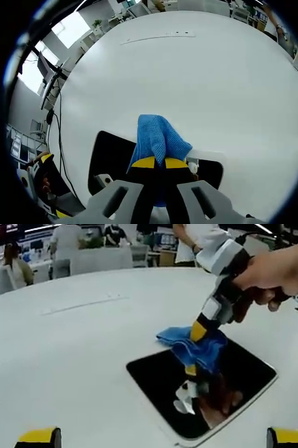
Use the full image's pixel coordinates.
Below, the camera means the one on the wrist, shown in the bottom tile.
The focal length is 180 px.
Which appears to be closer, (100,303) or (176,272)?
(100,303)

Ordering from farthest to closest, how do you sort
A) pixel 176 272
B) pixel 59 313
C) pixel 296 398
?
pixel 176 272 > pixel 59 313 > pixel 296 398

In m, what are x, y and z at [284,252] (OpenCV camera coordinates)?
(0.185, -0.126, 0.178)

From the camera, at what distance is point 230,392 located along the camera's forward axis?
0.233 meters

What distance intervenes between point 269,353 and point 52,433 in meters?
0.414

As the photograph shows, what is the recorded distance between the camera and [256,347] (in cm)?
35.0

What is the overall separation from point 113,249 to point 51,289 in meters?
0.562

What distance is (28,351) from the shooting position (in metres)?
0.324

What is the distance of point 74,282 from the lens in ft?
2.910

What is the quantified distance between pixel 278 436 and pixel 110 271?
4.055 ft

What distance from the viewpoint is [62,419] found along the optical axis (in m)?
0.192

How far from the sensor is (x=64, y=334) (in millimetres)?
385

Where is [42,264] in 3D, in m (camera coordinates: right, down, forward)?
(-1.780, -1.244, 2.445)

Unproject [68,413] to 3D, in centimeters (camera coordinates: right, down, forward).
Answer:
(-10.8, 9.8, 20.1)

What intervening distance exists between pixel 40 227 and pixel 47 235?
1.327ft

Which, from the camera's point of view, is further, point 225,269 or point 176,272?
point 176,272

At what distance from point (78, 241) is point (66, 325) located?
2.185 m

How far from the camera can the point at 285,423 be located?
17.5 centimetres

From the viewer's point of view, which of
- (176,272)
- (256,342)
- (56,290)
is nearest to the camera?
(256,342)

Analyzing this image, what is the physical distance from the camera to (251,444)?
0.159 m

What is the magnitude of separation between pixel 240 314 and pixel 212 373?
0.109m

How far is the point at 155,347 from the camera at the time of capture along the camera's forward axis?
0.338 meters

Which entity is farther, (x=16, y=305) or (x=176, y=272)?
(x=176, y=272)
